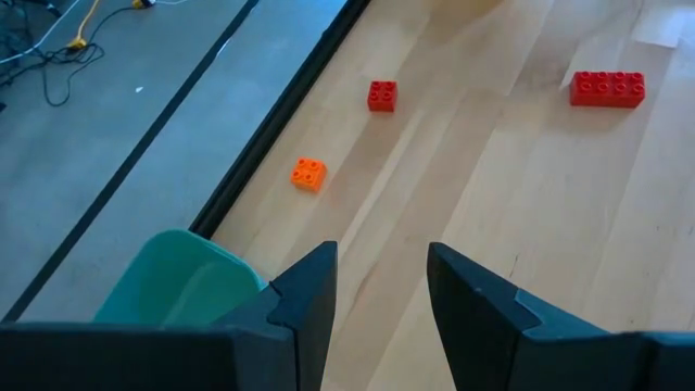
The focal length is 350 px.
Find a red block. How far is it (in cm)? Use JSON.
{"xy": [599, 88], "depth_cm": 37.7}
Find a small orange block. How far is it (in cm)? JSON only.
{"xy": [307, 175], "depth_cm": 41.0}
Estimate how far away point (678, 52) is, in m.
0.395
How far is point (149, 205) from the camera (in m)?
1.574
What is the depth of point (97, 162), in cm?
177.7
